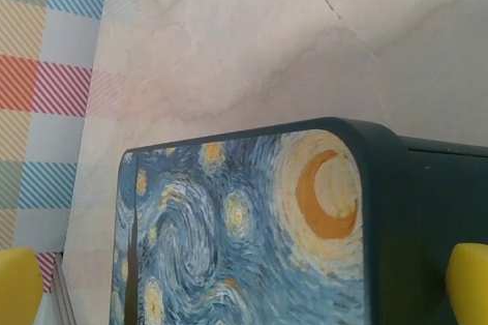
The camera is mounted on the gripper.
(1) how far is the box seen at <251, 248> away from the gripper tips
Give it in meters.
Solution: 0.023m, roughly.
